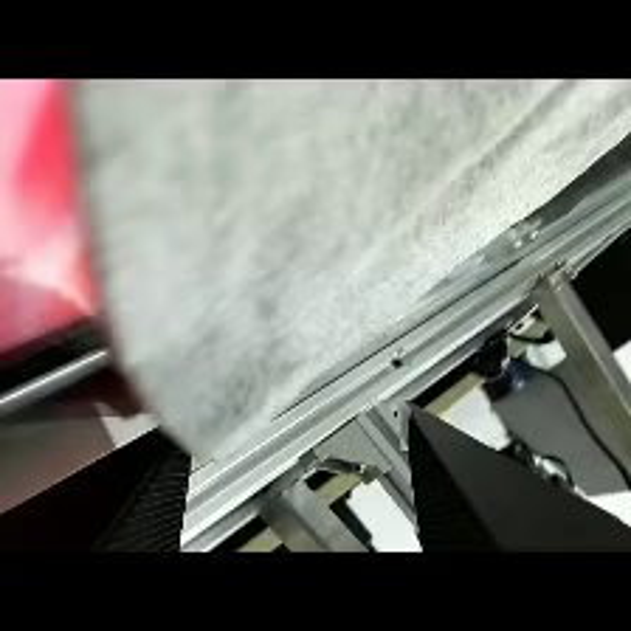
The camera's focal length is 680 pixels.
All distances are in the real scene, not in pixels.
Distance (the spot at pixel (497,300), the spot at pixel (308,528)): 0.181 m.
the spot at pixel (390,339) camera range: 0.363 m.
the spot at pixel (288,454) observed depth: 0.307 m.
